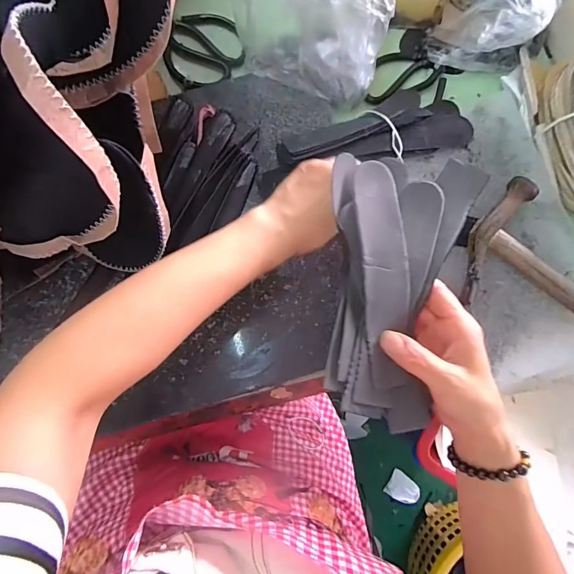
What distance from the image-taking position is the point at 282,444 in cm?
48.0

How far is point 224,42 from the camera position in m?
0.486

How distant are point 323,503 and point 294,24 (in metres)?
0.514

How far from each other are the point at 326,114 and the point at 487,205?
19.9cm

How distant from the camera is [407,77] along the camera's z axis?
1.560ft

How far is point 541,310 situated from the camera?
0.402 m

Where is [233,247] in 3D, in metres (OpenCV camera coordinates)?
(-0.043, -0.031, 0.312)

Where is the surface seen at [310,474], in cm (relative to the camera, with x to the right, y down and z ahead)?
(2.8, 21.9, 46.3)

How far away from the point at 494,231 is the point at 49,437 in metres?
0.408

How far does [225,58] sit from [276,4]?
0.344 ft

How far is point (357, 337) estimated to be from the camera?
0.311 m

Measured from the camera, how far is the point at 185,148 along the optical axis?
41.9 centimetres

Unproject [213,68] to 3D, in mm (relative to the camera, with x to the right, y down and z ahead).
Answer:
(-89, -265, 480)

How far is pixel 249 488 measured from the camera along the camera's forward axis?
0.412m

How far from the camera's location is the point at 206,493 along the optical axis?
0.401 m

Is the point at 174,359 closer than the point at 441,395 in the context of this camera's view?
No

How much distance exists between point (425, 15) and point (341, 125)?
0.601 feet

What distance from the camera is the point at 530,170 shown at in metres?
0.431

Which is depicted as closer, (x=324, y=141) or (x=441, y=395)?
(x=441, y=395)

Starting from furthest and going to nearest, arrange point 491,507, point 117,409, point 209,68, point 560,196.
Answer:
point 209,68
point 560,196
point 117,409
point 491,507

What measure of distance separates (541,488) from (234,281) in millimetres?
658

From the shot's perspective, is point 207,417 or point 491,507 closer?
point 491,507

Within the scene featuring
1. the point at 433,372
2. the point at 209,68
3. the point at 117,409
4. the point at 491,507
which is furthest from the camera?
the point at 209,68
